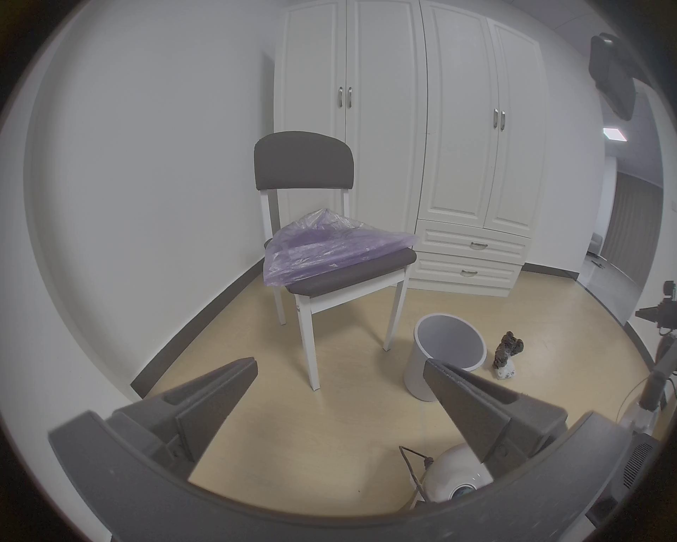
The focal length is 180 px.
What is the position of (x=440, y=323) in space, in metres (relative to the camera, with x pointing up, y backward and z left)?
(-0.175, -0.565, -0.353)

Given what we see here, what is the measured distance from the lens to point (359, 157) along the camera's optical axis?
821mm

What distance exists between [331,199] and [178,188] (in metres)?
0.738

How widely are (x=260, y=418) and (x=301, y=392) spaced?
0.163 m

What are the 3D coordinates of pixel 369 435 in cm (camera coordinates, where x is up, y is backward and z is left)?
(-48.6, -42.6, -9.2)

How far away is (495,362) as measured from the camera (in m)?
0.543

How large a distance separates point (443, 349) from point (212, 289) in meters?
1.091

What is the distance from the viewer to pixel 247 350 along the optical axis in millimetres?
691

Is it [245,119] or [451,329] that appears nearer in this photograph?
[451,329]

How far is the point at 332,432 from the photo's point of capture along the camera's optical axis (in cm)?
43.5

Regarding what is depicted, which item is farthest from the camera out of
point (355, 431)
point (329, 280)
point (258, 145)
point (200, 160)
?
point (200, 160)

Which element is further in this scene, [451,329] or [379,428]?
[451,329]

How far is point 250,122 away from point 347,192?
0.839 meters

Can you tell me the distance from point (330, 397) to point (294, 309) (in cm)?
50.1

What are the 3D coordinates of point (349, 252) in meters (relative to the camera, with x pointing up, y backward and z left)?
(0.043, -0.404, -0.025)

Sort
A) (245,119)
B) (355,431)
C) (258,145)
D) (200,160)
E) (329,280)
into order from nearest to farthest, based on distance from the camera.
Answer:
(329,280), (355,431), (258,145), (200,160), (245,119)

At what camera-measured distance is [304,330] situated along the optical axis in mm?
420

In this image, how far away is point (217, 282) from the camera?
869mm

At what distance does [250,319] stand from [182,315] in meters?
0.329

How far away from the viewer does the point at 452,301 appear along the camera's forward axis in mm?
997

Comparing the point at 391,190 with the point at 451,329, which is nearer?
the point at 451,329

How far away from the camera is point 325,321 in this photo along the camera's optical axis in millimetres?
873

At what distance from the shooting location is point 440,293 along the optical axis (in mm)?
1080
